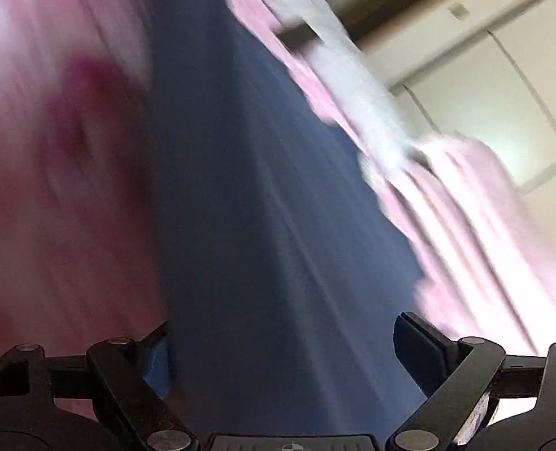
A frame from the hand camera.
Operator: Depth estimate for the spot at x=434, y=353, please.
Robot: 3.7 inches
Operator: Depth estimate for the spot at x=448, y=424, please.
Robot: 2.3 inches
Operator: Depth estimate for the spot at x=26, y=374, please.
Robot: 2.9 inches
Operator: Depth estimate for the spot at x=527, y=255, please.
Robot: 32.0 inches
